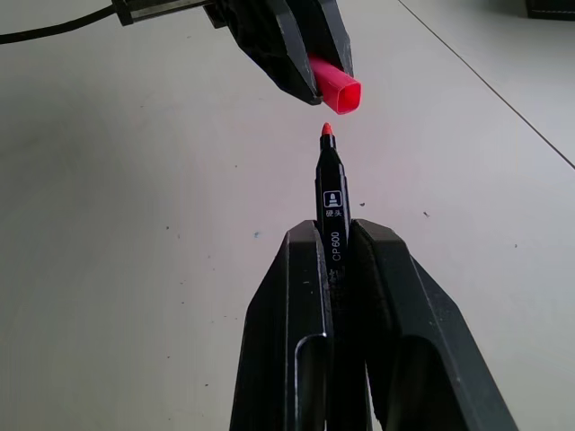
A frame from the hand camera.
### What's the range from the camera to pixel x=284, y=263? A rough figure will do.
7 centimeters

### depth from camera for pixel x=549, y=133
A rough figure will do.
24 centimeters

### How much farther from the viewer is pixel x=517, y=111 than pixel x=310, y=247? A rough figure will do.
18 centimeters

### Judging by depth only, is pixel x=296, y=249 nearer to the viewer than pixel x=192, y=291?
Yes

